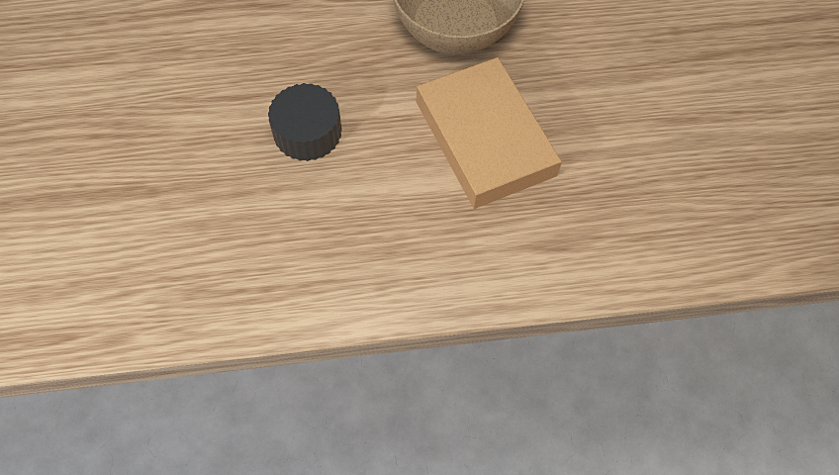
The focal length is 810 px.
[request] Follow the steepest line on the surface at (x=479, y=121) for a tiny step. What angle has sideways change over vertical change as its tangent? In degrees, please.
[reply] 90
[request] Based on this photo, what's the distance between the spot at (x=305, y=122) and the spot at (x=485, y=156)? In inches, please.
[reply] 5.8
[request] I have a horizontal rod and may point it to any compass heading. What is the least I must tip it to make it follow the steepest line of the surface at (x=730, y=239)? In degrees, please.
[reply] 0
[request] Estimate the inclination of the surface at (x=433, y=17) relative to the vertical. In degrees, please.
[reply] 90
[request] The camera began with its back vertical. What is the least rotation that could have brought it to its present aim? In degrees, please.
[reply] 64
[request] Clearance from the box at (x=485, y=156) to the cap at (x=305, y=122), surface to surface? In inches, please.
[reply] 2.6
